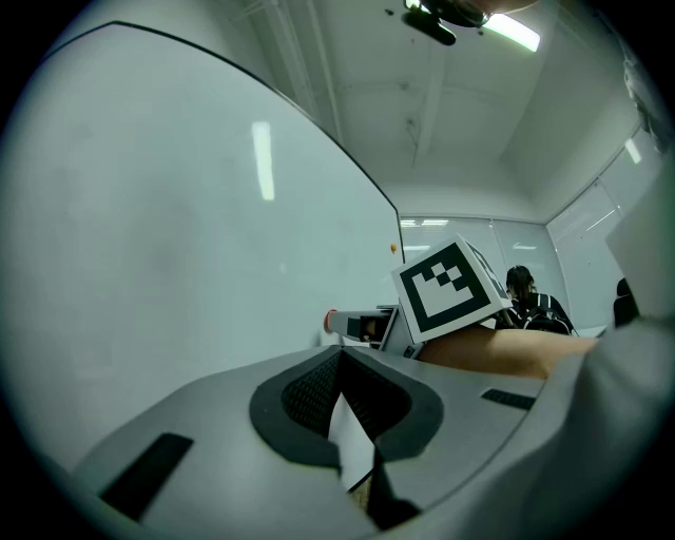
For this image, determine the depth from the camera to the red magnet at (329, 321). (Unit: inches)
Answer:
8.2 inches
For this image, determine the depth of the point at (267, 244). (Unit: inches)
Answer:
7.5 inches
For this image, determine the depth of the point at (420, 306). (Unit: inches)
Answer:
4.2 inches
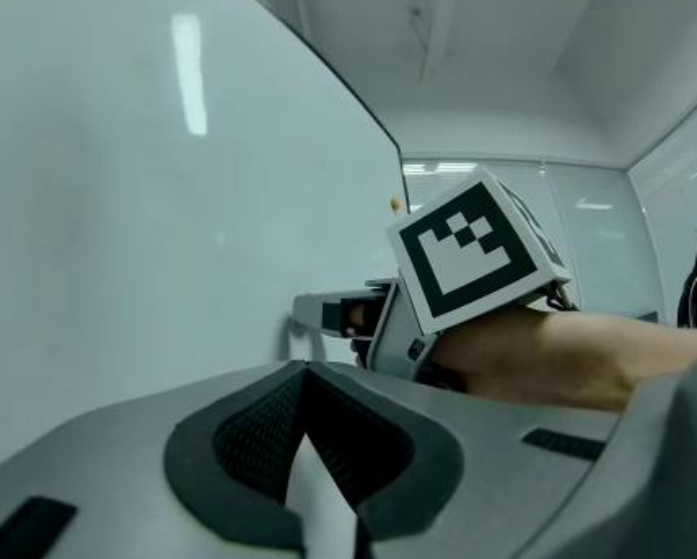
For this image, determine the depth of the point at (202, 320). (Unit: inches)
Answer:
6.2 inches
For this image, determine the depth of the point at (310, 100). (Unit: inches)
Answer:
12.1 inches
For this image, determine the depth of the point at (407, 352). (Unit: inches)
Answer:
4.9 inches
